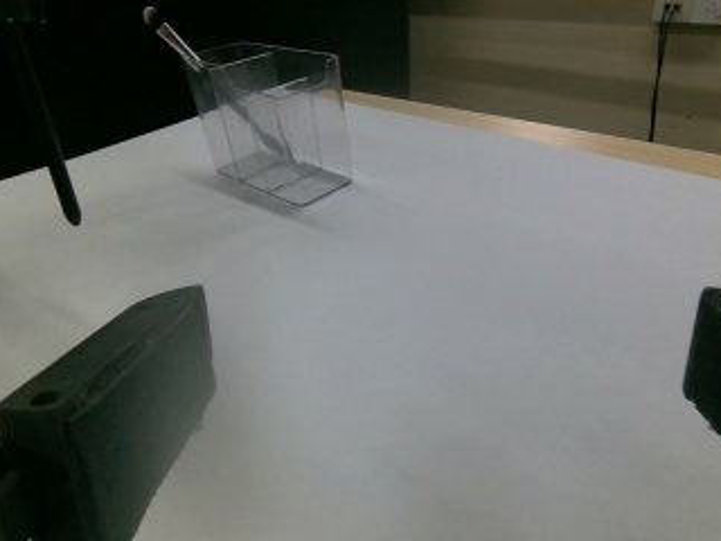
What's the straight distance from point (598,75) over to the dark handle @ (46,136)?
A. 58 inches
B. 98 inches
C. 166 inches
A.
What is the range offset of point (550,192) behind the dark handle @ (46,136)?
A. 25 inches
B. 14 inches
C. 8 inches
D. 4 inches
D.
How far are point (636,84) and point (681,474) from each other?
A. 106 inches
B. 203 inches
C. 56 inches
C.
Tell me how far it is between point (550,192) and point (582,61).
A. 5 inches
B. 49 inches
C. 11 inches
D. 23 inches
B.
